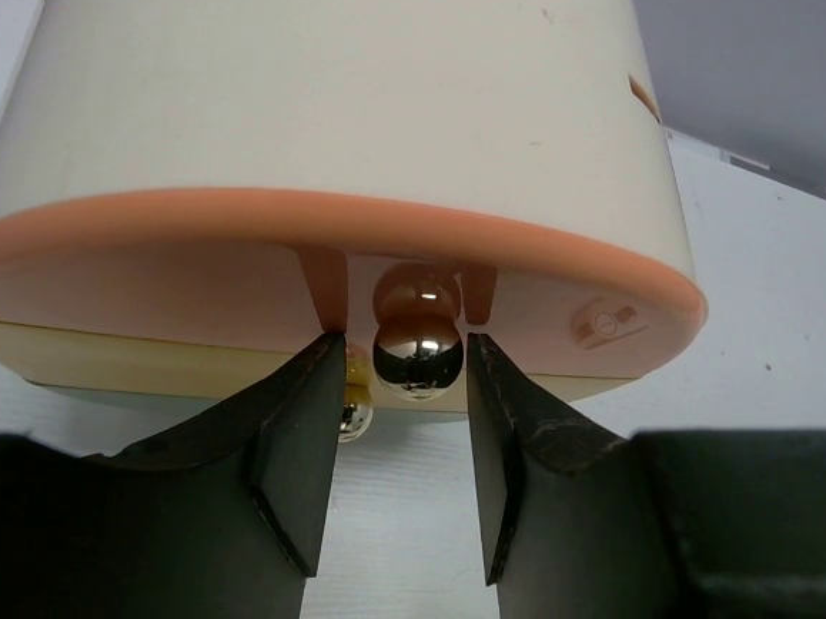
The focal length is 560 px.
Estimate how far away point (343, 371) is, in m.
0.141
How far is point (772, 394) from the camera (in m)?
0.490
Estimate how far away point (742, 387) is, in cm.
47.9
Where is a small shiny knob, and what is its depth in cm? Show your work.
Location: (417, 355)
Edges: (417, 315), (417, 400)
Apparent size = 400 - 315 = 85 px
Physical size ~ 2.3 cm
Distance from the camera = focal length * physical size / apparent size = 560 * 2.3 / 85 = 15.2 cm
